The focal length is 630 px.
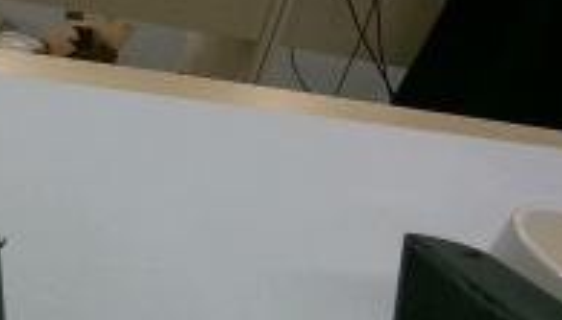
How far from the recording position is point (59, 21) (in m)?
2.22

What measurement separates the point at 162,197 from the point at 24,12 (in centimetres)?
215.5

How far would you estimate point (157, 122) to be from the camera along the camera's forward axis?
1.164 ft

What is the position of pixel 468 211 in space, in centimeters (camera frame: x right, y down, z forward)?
(10.5, 3.1, 38.9)

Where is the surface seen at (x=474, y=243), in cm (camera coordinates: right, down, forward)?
(10.1, 4.6, 35.9)

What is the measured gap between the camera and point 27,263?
0.723 ft

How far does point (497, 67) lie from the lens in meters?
1.48

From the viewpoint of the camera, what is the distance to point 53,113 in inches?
12.75

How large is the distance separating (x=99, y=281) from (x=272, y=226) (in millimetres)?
100

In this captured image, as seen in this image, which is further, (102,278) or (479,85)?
(479,85)

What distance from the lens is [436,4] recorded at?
1915 mm

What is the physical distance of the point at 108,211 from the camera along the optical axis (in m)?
0.27

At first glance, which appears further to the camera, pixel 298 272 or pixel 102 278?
pixel 298 272

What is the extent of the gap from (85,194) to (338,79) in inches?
67.43

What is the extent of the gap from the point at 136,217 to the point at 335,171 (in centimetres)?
14.4

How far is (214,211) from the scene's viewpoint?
295mm

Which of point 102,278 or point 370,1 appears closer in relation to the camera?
point 102,278

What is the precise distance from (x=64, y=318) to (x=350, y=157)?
0.23 m

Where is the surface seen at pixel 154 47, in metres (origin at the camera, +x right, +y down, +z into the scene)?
(-0.450, -0.397, 2.215)

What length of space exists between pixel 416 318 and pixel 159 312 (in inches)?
5.53

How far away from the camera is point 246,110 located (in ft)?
1.34

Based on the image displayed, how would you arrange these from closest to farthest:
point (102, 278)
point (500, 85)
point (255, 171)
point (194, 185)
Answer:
point (102, 278)
point (194, 185)
point (255, 171)
point (500, 85)

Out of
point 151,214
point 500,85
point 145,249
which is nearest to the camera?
point 145,249
